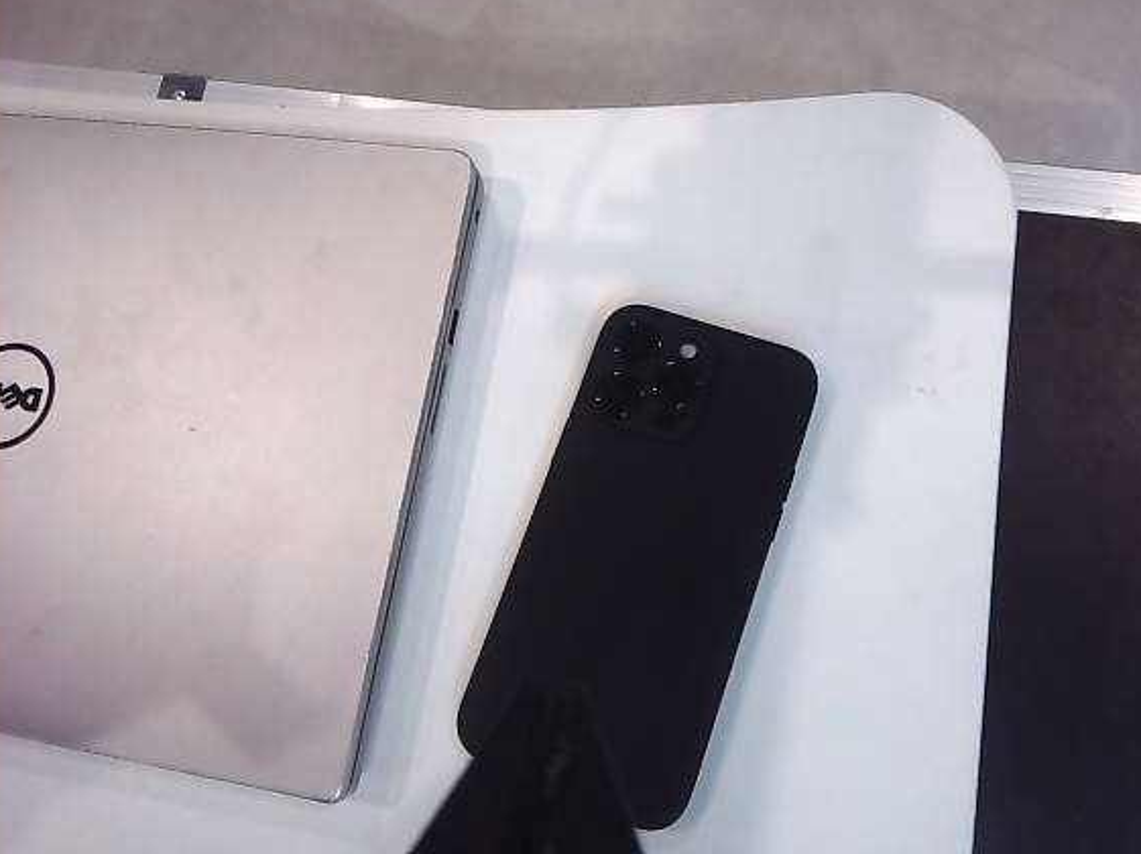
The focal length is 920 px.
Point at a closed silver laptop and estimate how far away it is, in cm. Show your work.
Pixel: (206, 448)
Opposite edges: (179, 770), (232, 133)
Size in the image = √((232 − 179)² + (770 − 133)²) = 639 px
Physical size ≈ 22.9 cm
Depth = focal length × physical size ÷ size in the image = 920 × 22.9 ÷ 639 = 33.0 cm
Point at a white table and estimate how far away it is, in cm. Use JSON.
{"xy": [875, 283], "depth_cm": 33.0}
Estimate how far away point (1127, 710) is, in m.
0.42
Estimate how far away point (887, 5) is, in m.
1.10
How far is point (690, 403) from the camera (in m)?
0.32
